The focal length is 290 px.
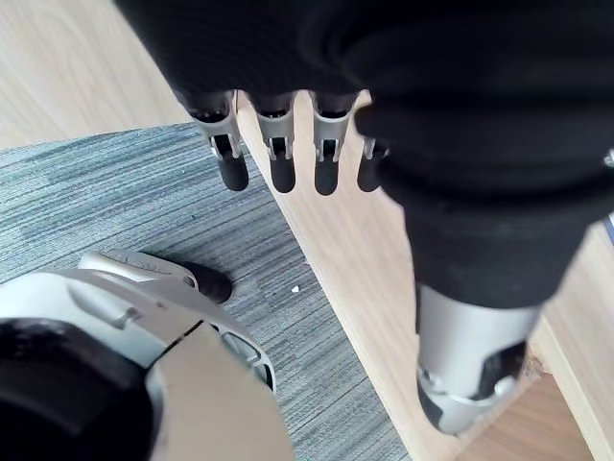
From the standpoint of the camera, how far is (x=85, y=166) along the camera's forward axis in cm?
56.0

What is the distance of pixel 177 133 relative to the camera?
2.023 ft

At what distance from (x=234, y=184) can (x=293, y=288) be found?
47.2cm

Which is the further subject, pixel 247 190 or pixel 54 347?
pixel 247 190

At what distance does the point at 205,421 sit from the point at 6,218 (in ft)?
2.223

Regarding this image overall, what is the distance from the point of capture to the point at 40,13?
302mm

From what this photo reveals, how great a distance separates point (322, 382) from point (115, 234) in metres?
0.503

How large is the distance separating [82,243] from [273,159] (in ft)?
1.779

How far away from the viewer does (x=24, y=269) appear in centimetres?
50.7

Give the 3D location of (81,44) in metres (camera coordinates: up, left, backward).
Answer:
(0.237, 0.287, -0.353)

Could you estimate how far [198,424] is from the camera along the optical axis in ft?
0.268

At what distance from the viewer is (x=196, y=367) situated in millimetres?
96

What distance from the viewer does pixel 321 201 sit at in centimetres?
60.5

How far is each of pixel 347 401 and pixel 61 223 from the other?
0.655 meters

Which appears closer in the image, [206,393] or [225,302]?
[206,393]

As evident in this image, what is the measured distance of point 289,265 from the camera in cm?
63.4

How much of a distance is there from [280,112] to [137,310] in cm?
10.1

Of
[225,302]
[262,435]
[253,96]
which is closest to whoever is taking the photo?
[262,435]

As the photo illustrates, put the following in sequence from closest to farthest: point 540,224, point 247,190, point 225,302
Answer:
point 540,224 → point 225,302 → point 247,190

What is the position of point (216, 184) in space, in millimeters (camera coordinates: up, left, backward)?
(116, 212, -620)

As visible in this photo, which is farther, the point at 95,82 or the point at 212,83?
the point at 95,82

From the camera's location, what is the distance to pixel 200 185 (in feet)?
2.007

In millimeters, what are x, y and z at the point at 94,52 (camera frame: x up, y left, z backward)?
(237, 281, -368)
